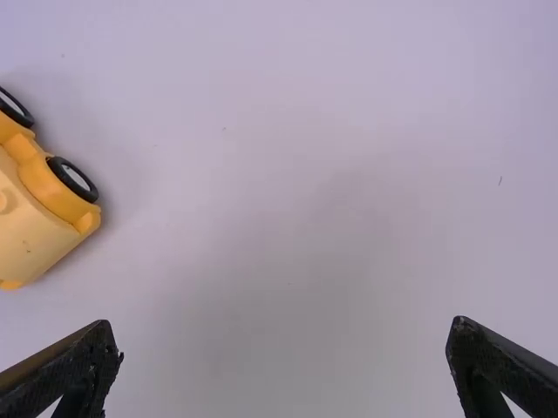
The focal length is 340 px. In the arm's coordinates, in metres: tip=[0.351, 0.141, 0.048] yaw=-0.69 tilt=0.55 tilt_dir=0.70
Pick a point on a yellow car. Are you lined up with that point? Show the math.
Yellow car: pixel (49, 211)
Spot straight below the gripper: (265, 293)
Gap right in the image ~ -0.091 m
Gap up in the image ~ 0.040 m
Image right, in the arm's axes = (cos(yaw), sin(yaw)) = (cos(-0.69), sin(-0.69)) = (0.771, -0.637)
Image up, in the arm's axes = (-sin(yaw), cos(yaw)) = (0.637, 0.771)
Move = gap right * image right + gap up * image up = -0.091 * (0.771, -0.637) + 0.040 * (0.637, 0.771) = (-0.045, 0.089) m
Goal = tip + move = (0.351, 0.141) + (-0.045, 0.089) = (0.306, 0.230) m
Length of the move = sqrt((-0.045)**2 + 0.089**2) = 0.100 m
Lined up (within 0.02 m)? 0.100 >= 0.02, so no
